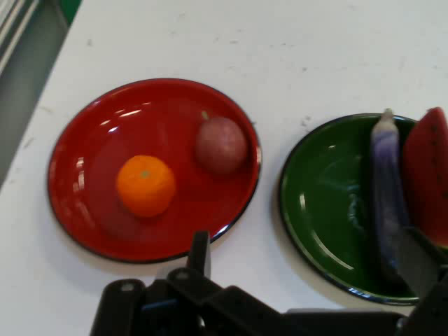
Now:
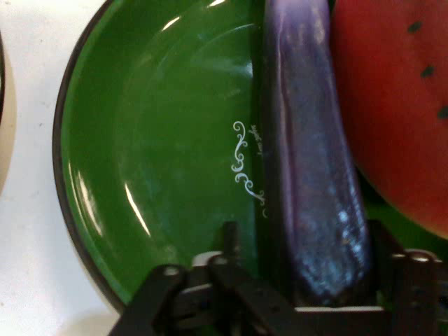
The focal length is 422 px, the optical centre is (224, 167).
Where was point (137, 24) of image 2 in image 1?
[315, 143]
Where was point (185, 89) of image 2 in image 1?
[331, 171]
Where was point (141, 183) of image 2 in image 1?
[310, 208]
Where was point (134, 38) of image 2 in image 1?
[312, 149]
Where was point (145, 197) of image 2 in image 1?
[311, 214]
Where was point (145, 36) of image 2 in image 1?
[317, 148]
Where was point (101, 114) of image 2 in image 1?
[296, 177]
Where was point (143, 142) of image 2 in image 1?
[312, 191]
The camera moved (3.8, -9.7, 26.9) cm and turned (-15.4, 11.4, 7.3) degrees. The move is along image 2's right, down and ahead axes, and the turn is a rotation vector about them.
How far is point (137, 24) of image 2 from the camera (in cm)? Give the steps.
Match in image 1: (315, 143)
Lens distortion: small
Corrected for the turn = (315, 143) rotated by (15.4, -11.4, -7.3) degrees = (221, 20)
Parallax in x = 221 - 137 = 84 px
Pixels from centre = 221 - 224 = -3 px
Depth = (focal length * move right - pixels from centre * move ahead) / parallax = (422 * 3.8 - (-3) * 26.9) / 84 = (1603.6 - (-80.7)) / 84 = 1684.3 / 84 = 20.1 cm
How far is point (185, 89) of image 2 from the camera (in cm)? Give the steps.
Match in image 1: (331, 171)
Lens distortion: small
Corrected for the turn = (331, 171) rotated by (15.4, -11.4, -7.3) degrees = (239, 48)
Parallax in x = 239 - 185 = 54 px
Pixels from centre = 239 - 224 = 15 px
Depth = (focal length * move right - pixels from centre * move ahead) / parallax = (422 * 3.8 - 15 * 26.9) / 54 = (1603.6 - 403.5) / 54 = 1200.1 / 54 = 22.2 cm
